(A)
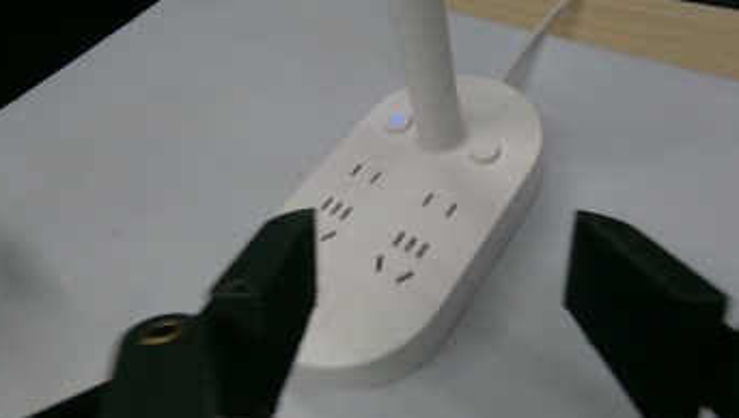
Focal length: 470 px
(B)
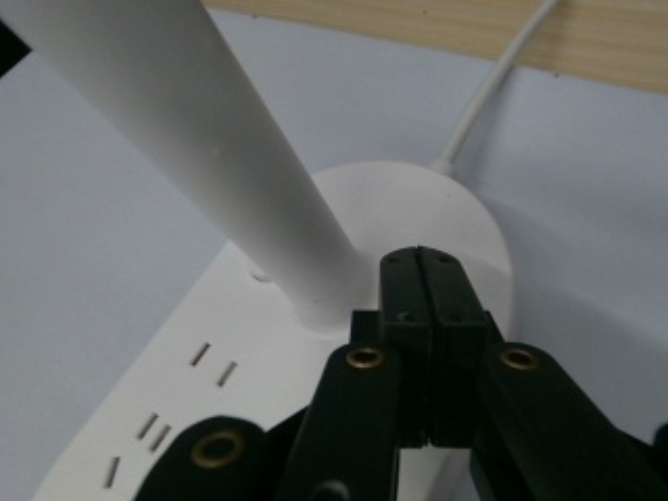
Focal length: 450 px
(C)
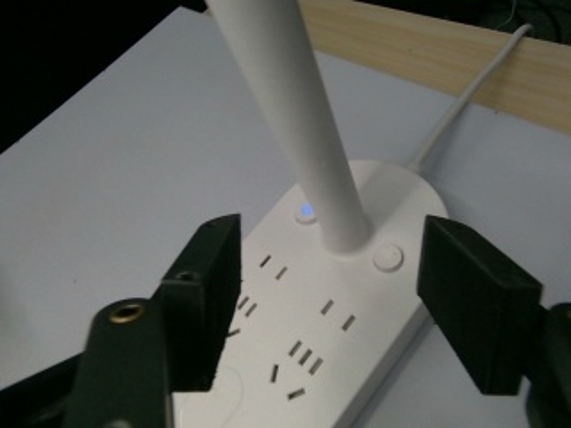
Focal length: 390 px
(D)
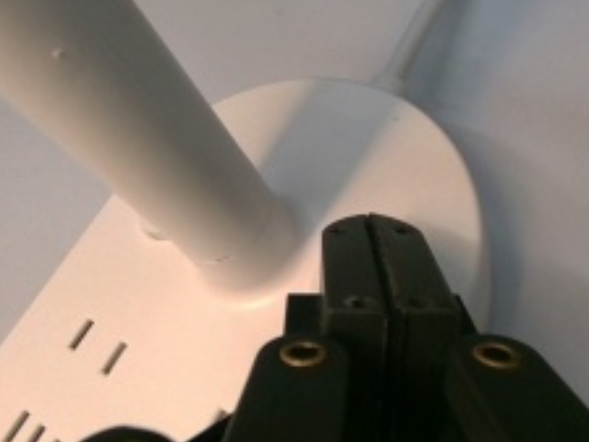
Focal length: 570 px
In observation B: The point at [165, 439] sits 129 millimetres from the camera.
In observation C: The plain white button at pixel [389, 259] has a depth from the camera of 182 millimetres.
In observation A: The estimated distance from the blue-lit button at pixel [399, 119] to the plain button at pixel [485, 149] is 52 millimetres.
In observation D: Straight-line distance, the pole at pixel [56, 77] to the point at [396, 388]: 59 millimetres.
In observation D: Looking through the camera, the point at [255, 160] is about 140 millimetres away.
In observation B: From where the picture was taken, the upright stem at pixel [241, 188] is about 82 millimetres away.
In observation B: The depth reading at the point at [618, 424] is 116 millimetres.
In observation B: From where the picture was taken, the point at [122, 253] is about 223 millimetres away.
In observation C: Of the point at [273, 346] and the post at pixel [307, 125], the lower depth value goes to the post at pixel [307, 125].
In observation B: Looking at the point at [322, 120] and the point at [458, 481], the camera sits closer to the point at [458, 481].
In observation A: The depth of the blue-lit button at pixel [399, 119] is 249 millimetres.
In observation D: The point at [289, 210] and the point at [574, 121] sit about 80 millimetres from each other.
